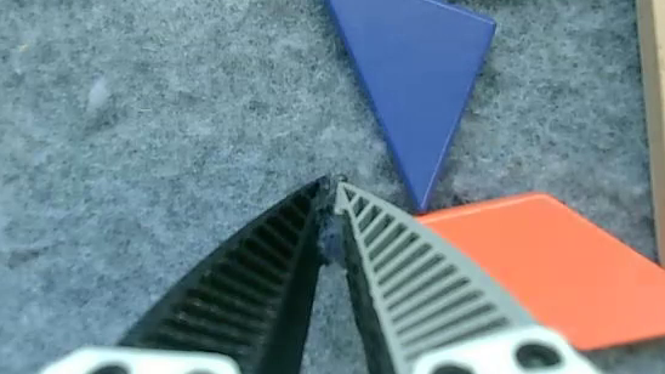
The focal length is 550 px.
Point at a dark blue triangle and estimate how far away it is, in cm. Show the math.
Pixel: (407, 69)
Endpoints: (361, 87), (495, 29)
Apparent size = √((495 − 361)² + (87 − 29)²) = 146 px
True size ≈ 3.3 cm
Depth = focal length × true size ÷ apparent size = 550 × 3.3 ÷ 146 = 12.4 cm
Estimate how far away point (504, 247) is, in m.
0.121
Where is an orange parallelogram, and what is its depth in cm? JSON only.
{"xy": [558, 271], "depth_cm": 11.9}
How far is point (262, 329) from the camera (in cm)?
8.5
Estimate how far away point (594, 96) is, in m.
0.132
